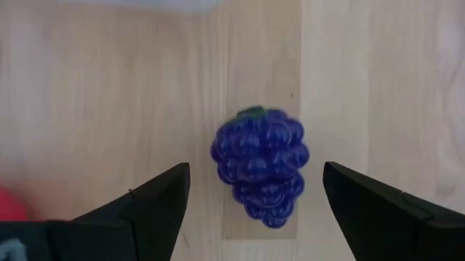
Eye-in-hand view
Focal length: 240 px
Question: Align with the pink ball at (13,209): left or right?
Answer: left

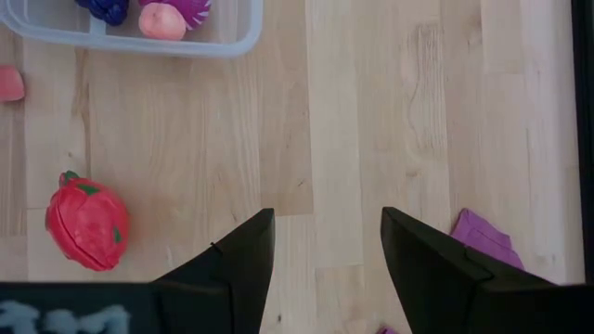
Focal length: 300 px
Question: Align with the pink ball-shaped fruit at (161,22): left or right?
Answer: left

